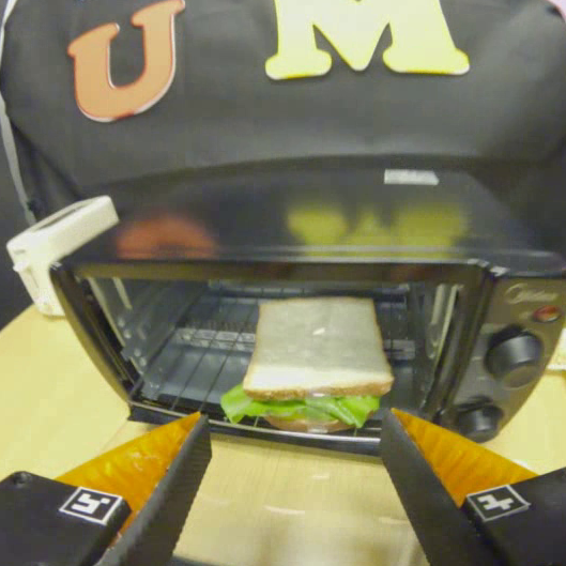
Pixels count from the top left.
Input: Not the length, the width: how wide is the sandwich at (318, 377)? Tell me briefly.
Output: In reality, the sandwich at (318, 377) is 112 millimeters wide.
